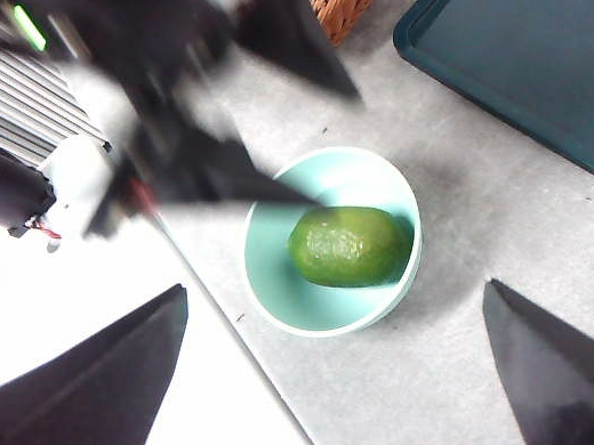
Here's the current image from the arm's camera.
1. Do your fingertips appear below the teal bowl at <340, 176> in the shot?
yes
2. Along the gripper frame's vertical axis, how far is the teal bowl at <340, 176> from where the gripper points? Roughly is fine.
0.06 metres down
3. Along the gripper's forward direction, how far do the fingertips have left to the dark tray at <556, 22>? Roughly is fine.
0.28 metres
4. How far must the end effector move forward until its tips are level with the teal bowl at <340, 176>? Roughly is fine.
0.24 metres
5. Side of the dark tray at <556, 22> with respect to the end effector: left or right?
right
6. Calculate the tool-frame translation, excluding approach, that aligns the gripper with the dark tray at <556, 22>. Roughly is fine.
0.16 metres right and 0.04 metres up
